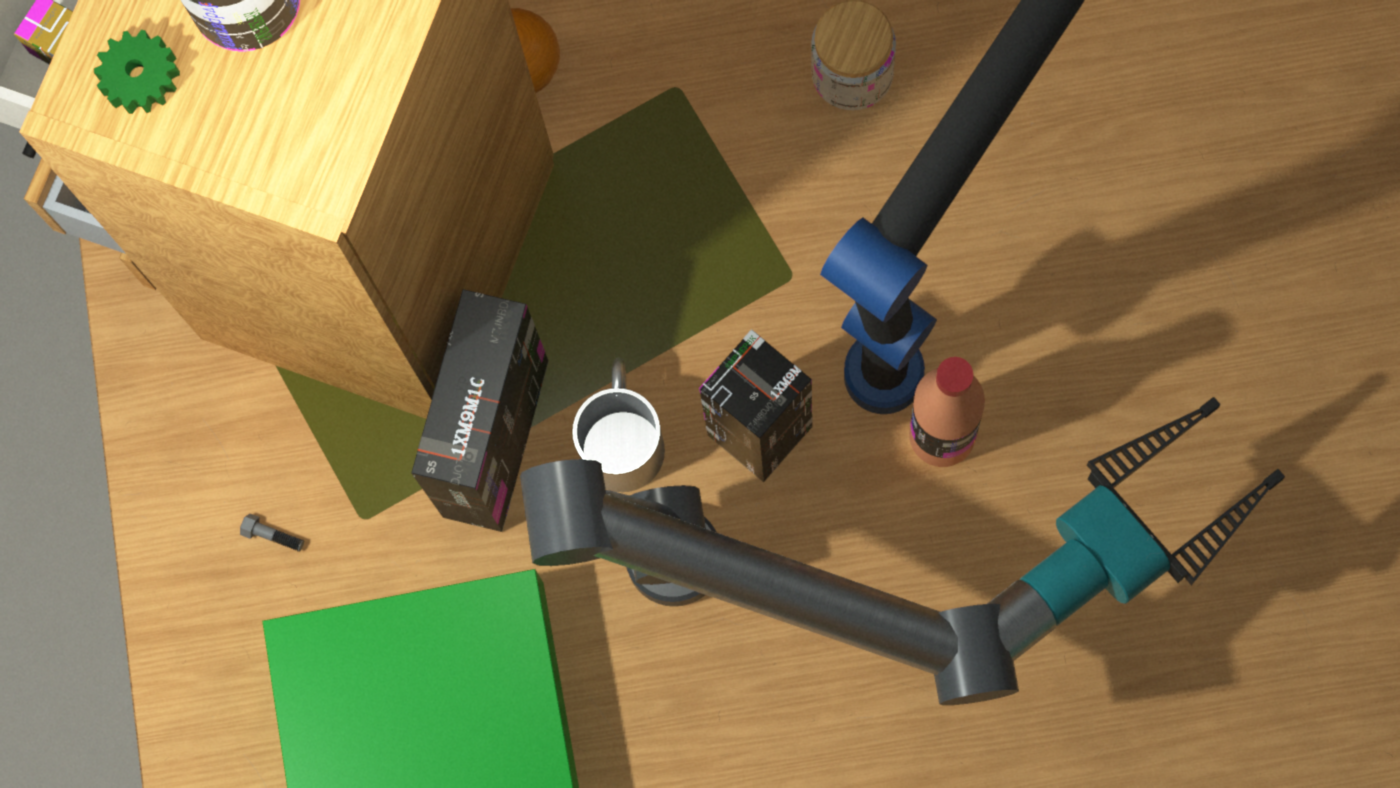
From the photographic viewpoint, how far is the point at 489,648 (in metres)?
2.376

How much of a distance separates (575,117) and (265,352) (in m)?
0.364

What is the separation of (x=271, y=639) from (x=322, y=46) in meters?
0.636

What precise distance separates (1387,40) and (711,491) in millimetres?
756

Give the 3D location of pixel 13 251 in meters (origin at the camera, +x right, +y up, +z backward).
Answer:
(-0.862, 0.179, -3.448)

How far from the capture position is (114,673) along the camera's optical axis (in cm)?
332.0

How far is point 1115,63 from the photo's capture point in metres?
2.555

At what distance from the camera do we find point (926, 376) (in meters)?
2.345

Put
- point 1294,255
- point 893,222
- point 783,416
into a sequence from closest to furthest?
point 893,222
point 783,416
point 1294,255

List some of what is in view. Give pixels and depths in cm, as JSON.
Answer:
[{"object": "mug", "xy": [620, 434], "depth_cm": 248.9}, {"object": "gear", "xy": [131, 59], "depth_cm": 194.6}]

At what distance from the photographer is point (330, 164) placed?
6.360 feet

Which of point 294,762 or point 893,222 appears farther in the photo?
point 294,762

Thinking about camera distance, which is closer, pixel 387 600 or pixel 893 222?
pixel 893 222

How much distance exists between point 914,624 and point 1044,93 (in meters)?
0.588

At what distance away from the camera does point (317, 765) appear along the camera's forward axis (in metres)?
2.358

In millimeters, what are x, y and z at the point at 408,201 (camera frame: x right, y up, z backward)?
(-220, 145, -2069)

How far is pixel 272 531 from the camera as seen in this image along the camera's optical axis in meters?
2.471

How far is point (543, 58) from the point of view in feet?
8.241
